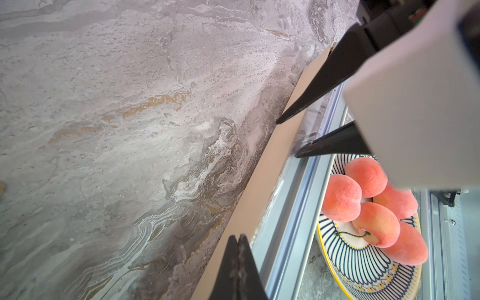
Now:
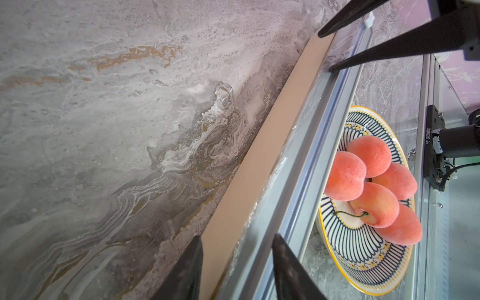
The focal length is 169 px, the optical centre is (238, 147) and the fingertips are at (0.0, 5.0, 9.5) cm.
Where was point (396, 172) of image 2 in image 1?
[394, 191]
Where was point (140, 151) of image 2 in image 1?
[157, 183]
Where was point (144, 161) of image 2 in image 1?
[159, 192]
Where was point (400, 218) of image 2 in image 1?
[403, 237]
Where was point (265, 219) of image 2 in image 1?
[264, 244]
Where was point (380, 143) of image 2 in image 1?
[374, 164]
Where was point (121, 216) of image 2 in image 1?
[141, 242]
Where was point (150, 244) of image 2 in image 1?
[165, 268]
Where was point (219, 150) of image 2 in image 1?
[224, 178]
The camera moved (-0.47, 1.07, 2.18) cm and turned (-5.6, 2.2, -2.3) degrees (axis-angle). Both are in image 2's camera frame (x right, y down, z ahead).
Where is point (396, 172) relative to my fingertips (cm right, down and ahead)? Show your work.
In image 1: (394, 191)
Lens distortion: small
With the camera's turn undone = (394, 191) rotated by (5.6, -2.2, 2.3) degrees = (378, 178)
Shift in x = 378 - 396 = -18 px
Pixels from centre = 378 - 238 = 140 px
Depth = (focal length * move right - pixels from centre * move ahead) / shift = (169 * (-0.47) - 140 * 2.18) / (-18) = (-79.43 - 305.2) / (-18) = -384.63 / (-18) = 21.4 cm
Right of the camera ~ 20.2 cm
Down from the camera ~ 3.0 cm
From the fingertips = (right, down, depth) - fingertips = (20.2, 3.0, 21.4) - (0.0, 5.0, 9.5) = (20.2, -2.0, 11.9) cm
Between the fingers? no
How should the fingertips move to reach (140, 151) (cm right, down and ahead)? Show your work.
In image 1: (157, 183)
Lens distortion: small, but non-square pixels can throw off triangulation
Depth ~ 13.4 cm
Right of the camera = (x - centre x) * depth / focal length = (140 - 238) * 13.4 / 169 = -7.8 cm
Down from the camera = (y - centre y) * depth / focal length = (151 - 147) * 13.4 / 169 = 0.3 cm
From the fingertips = (right, down, depth) - fingertips = (-7.8, 0.3, 13.4) - (0.0, 5.0, 9.5) = (-7.8, -4.7, 3.9) cm
Between the fingers? no
